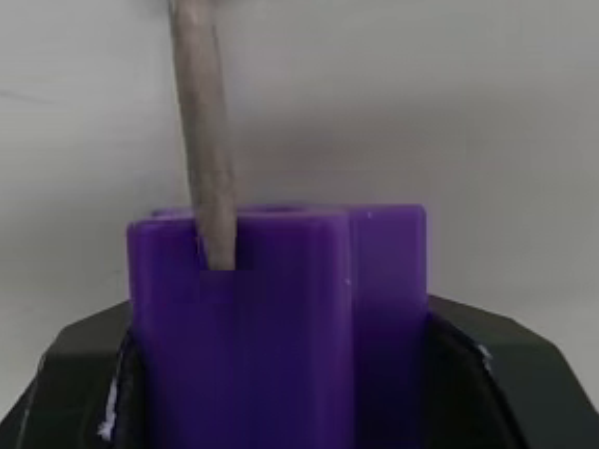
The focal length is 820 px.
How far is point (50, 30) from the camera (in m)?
0.106
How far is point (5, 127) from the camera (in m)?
0.106
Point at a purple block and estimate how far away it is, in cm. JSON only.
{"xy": [279, 358], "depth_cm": 8.1}
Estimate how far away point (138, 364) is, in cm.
8.2
